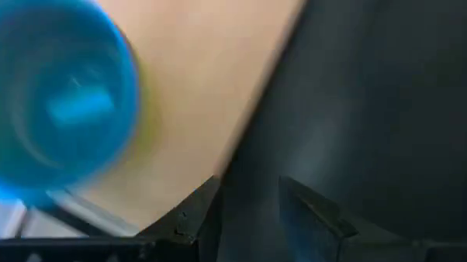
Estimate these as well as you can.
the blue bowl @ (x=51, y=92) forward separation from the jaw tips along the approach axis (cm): 8.3
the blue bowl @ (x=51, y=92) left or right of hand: left
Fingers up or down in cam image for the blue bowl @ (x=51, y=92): up
